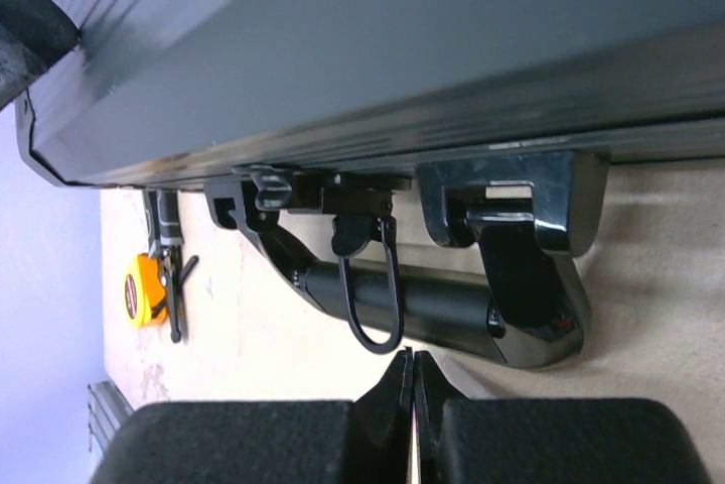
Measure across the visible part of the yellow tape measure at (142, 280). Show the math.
Actual size ≈ 6.0 cm
Edges: (140, 254), (147, 325)
Apparent size = √((147 - 140)² + (325 - 254)²) = 71 px
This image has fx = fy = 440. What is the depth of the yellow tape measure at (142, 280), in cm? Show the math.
Depth = focal length × actual size / apparent size = 440 × 6.0 / 71 = 37.2 cm
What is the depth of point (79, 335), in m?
0.559
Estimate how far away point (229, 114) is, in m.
0.063
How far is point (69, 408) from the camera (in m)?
0.569
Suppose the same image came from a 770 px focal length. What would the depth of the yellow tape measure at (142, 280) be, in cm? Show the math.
Depth = focal length × actual size / apparent size = 770 × 6.0 / 71 = 65.1 cm
